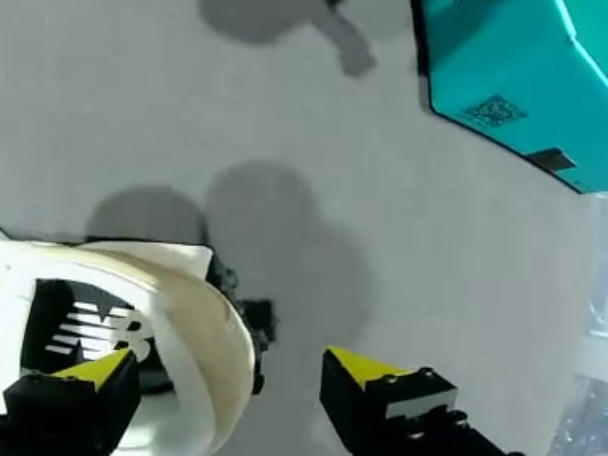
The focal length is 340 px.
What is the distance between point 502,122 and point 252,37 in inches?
8.03

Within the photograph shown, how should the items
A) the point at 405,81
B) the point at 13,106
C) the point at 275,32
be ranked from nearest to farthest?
the point at 13,106 → the point at 275,32 → the point at 405,81

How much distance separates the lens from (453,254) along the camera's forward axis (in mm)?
249

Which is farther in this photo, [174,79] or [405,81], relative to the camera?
[405,81]

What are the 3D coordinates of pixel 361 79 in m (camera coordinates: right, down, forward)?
(0.046, -0.107, 0.231)

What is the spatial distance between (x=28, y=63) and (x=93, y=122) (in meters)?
0.077

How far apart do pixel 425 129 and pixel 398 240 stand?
0.090 metres

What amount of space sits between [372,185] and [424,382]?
0.546 ft

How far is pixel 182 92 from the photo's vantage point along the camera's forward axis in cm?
19.0

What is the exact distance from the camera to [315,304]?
0.690ft

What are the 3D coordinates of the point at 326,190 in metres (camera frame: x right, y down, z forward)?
(0.015, -0.024, 0.216)

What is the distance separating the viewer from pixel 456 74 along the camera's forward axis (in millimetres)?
220

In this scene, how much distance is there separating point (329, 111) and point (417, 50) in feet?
0.377

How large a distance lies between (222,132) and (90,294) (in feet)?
0.395

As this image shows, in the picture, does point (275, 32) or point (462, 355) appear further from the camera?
point (462, 355)

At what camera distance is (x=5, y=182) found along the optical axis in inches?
5.88

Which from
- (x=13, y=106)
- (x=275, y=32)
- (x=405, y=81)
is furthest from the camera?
(x=405, y=81)

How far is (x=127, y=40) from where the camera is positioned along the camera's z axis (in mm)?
179

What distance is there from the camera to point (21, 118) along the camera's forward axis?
15.3 cm

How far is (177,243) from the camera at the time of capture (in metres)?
0.185

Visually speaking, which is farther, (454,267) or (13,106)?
(454,267)

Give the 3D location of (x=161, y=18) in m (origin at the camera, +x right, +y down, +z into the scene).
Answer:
(-0.090, -0.145, 0.186)

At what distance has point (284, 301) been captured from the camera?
0.204 metres
